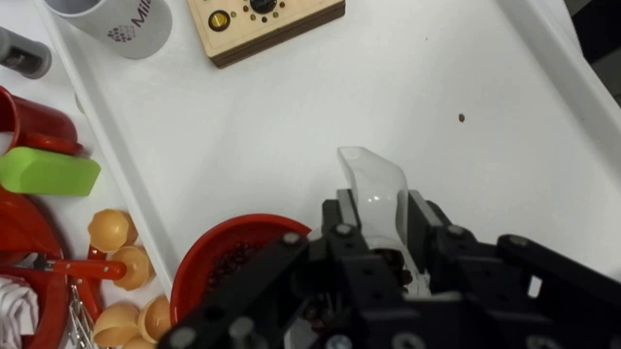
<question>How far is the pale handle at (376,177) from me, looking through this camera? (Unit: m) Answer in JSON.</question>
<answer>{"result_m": 0.173}</answer>
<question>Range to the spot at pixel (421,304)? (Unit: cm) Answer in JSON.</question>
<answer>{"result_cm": 9.3}</answer>
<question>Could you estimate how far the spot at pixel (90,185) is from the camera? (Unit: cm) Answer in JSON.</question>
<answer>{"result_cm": 40.1}</answer>
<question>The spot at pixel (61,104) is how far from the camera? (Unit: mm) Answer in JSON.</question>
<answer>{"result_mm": 421}</answer>
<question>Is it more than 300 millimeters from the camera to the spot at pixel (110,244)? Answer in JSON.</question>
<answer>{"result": true}</answer>
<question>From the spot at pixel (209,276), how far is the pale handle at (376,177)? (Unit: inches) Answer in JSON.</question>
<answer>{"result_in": 9.6}</answer>
